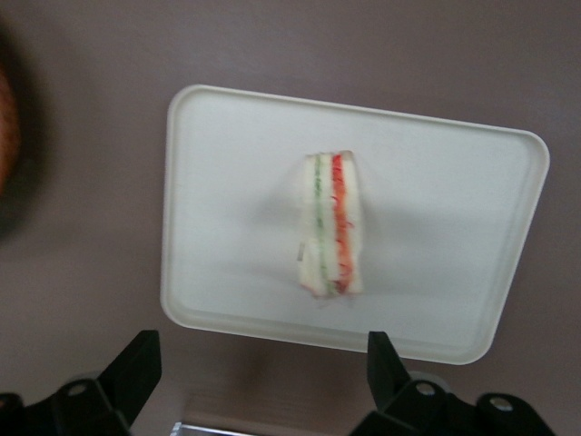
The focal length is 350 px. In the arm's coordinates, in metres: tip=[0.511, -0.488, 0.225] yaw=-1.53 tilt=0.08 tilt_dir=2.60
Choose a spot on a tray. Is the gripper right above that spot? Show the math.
Tray: pixel (450, 188)
Where the gripper would land: (289, 222)
Gap right in the image ≈ 0.168 m
Gap up in the image ≈ 0.036 m
Image right, in the arm's axes = (cos(yaw), sin(yaw)) = (cos(-1.53), sin(-1.53)) = (0.041, -0.999)
Image up, in the arm's axes = (-sin(yaw), cos(yaw)) = (0.999, 0.041)
Move = gap right × image right + gap up × image up = 0.168 × (0.041, -0.999) + 0.036 × (0.999, 0.041) = (0.043, -0.166) m
Goal = tip + move = (0.511, -0.488) + (0.043, -0.166) = (0.554, -0.654) m
Distance to move = √(0.043² + (-0.166)²) = 0.171 m
Lined up (within 0.02 m)? 0.171 ≥ 0.02, so no
